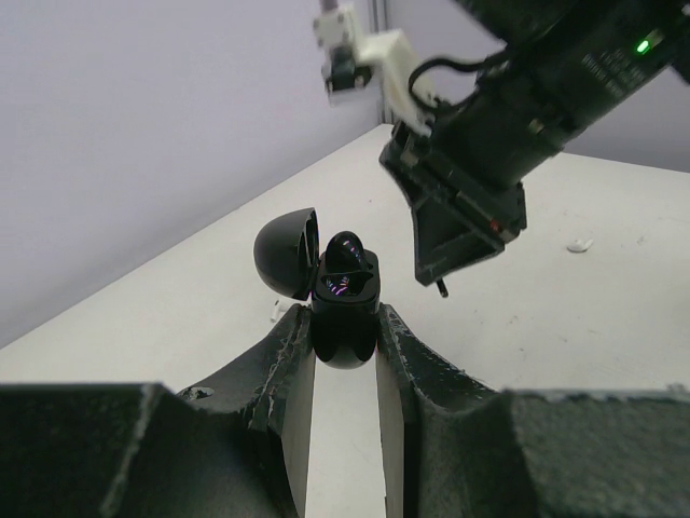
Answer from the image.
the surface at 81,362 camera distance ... 462 mm.
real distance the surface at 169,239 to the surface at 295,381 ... 615 mm.
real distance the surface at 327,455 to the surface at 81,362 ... 306 mm.
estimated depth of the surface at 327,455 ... 341 mm.
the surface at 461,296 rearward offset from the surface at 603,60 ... 268 mm.
